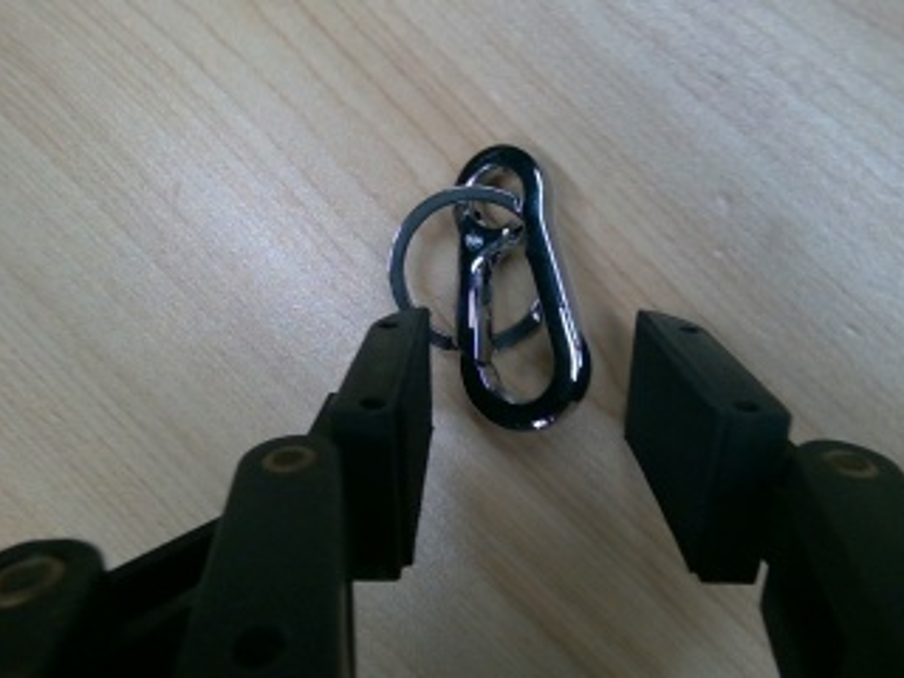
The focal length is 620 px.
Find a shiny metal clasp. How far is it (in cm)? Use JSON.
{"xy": [490, 241], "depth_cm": 11.0}
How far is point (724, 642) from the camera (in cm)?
11.4
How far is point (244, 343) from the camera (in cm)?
12.2
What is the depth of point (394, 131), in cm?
11.4
